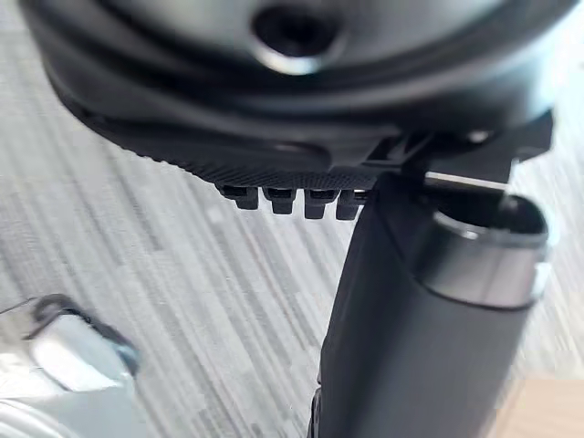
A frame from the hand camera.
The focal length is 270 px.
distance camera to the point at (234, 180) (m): 0.084
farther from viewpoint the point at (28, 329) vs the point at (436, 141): point at (28, 329)
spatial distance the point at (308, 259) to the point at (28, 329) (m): 0.531
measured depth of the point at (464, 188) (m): 0.049
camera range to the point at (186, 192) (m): 0.576
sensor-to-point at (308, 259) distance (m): 0.704
